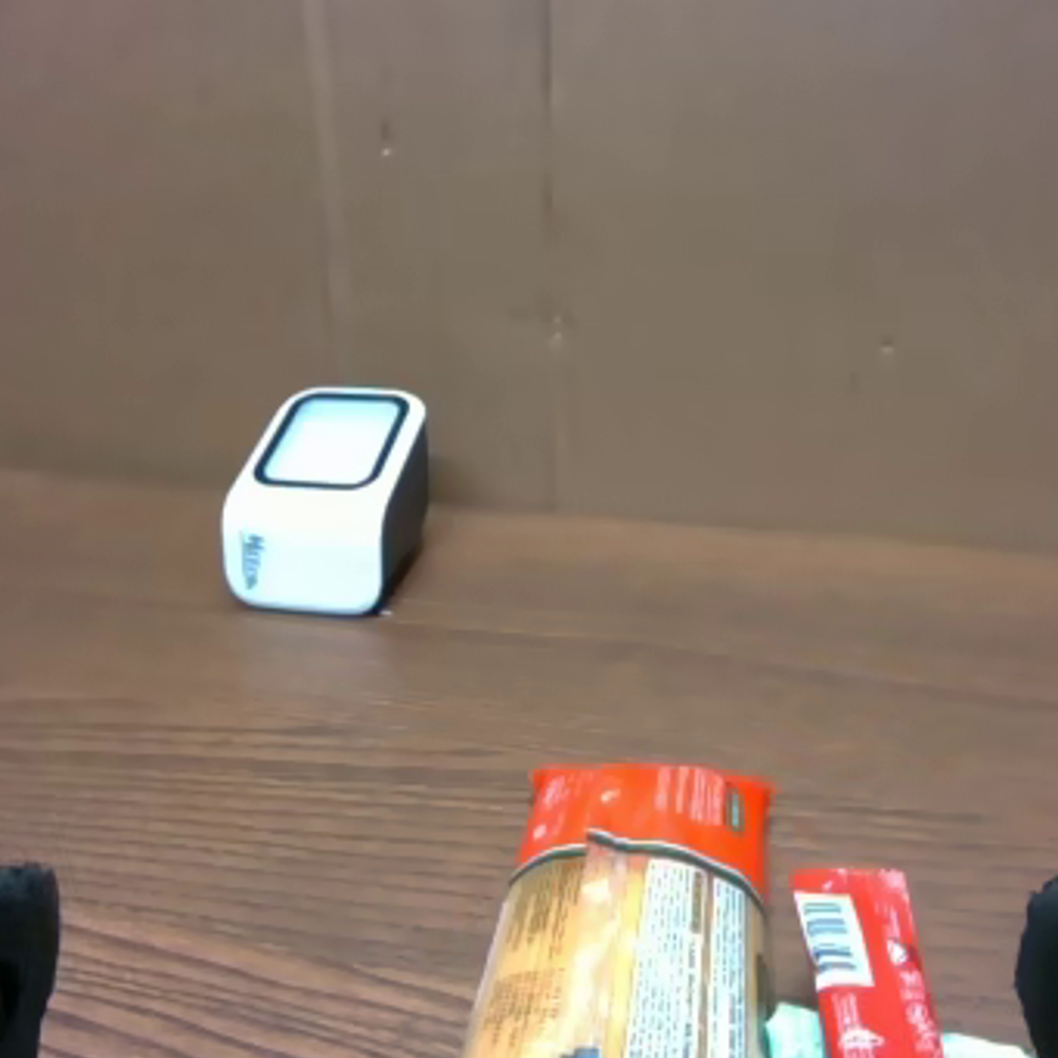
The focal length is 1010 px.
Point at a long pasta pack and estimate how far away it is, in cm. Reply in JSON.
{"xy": [625, 994], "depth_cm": 26.5}
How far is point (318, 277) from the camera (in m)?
0.638
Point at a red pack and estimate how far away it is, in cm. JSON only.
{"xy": [885, 1056], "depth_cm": 24.2}
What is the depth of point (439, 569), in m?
0.581
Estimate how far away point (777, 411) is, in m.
0.596
